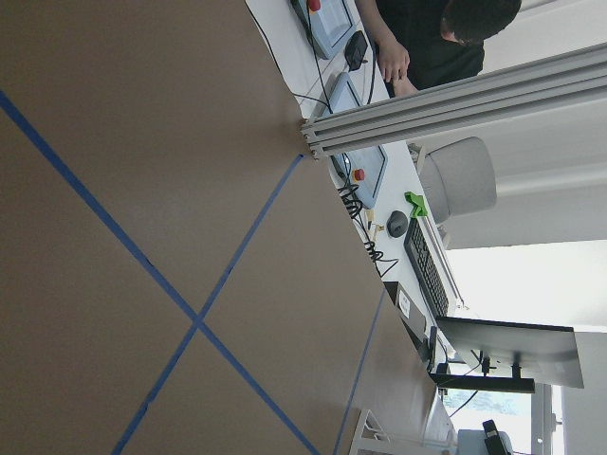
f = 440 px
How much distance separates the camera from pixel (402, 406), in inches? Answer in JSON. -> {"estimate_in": 39.6}
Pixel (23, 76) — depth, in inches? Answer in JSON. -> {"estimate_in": 14.8}
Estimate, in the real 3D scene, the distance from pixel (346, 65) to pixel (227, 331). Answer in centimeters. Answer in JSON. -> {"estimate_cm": 84.9}
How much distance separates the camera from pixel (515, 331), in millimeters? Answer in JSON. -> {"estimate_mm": 1072}
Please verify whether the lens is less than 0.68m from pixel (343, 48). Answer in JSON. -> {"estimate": false}
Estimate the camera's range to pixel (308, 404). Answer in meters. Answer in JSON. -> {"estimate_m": 0.690}
